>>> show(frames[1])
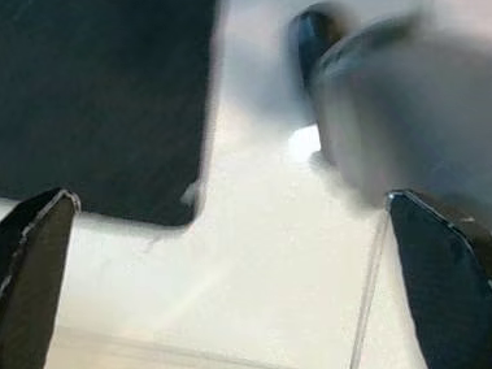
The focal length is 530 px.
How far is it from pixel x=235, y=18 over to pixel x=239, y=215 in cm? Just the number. 23.1
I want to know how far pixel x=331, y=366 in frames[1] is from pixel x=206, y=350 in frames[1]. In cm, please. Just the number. 15.9
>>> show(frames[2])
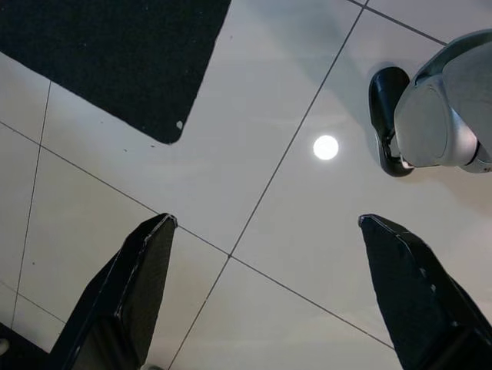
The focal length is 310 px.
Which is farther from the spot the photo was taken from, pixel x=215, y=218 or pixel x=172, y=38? pixel x=215, y=218
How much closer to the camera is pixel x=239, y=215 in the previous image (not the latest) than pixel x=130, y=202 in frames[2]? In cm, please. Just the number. 13.4
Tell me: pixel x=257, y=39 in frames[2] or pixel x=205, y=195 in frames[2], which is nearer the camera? pixel x=257, y=39 in frames[2]
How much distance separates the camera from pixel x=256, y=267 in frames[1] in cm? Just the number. 65.8
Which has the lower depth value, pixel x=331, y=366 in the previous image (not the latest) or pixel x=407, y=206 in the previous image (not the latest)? pixel x=407, y=206 in the previous image (not the latest)
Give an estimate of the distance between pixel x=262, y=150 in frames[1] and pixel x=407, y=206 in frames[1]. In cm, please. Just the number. 50.2
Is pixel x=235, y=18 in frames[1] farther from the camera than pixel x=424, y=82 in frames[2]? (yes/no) yes
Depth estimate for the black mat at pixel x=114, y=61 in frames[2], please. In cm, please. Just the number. 65.3
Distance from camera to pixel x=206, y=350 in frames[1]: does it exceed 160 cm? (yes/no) no
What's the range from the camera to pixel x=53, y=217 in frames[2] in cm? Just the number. 85.8
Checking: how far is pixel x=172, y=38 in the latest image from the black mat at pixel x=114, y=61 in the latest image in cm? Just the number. 14.4
